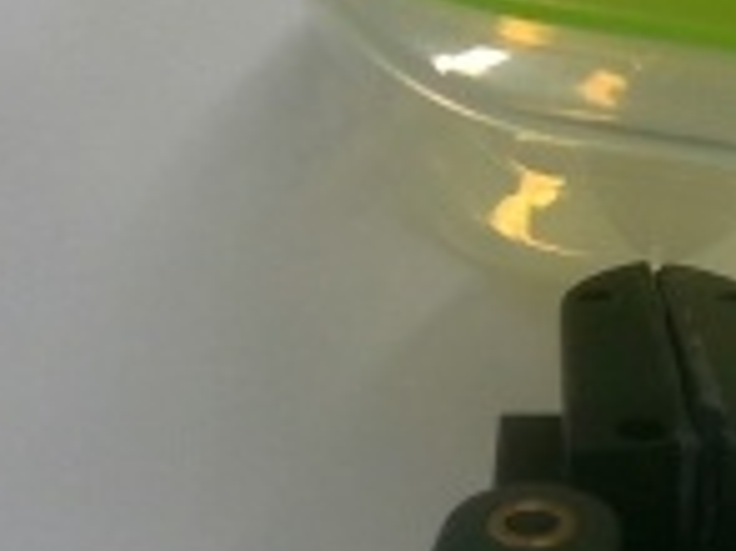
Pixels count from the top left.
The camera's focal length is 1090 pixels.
**The point at (2, 488) — depth?
[A] 395 millimetres
[B] 115 millimetres
[C] 213 millimetres**
[B]

**I want to know how far the point at (297, 388) is from the camera.
[A] 81 millimetres
[B] 55 millimetres
[C] 119 millimetres
[D] 38 millimetres**
[C]

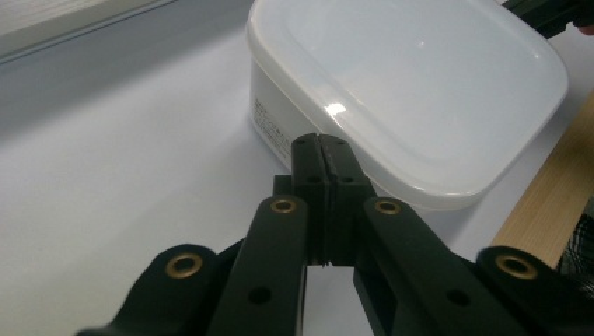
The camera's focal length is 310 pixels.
**The point at (188, 31) — depth?
[A] 192 millimetres
[B] 103 millimetres**
[A]

**I want to know how far the point at (468, 69) is from the camera.
[A] 510 millimetres
[B] 126 millimetres
[C] 1025 millimetres
[D] 254 millimetres**
[B]

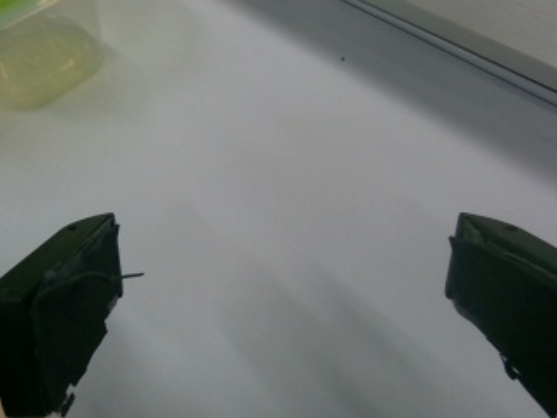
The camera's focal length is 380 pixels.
**The point at (9, 91) — depth?
[A] 906 millimetres
[B] 192 millimetres
[C] 417 millimetres
[D] 89 millimetres**
[B]

**I want to know how far the point at (220, 182) is from the camera.
[A] 564 millimetres
[B] 164 millimetres
[C] 304 millimetres**
[B]

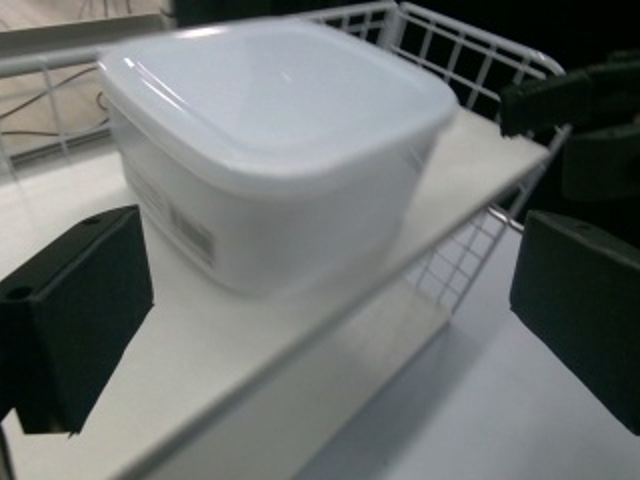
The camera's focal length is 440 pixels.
**The point at (421, 405) — depth?
[A] 229 millimetres
[B] 374 millimetres**
[B]

**I want to know how far the point at (339, 301) is from the camera.
[A] 93 millimetres
[B] 178 millimetres**
[B]

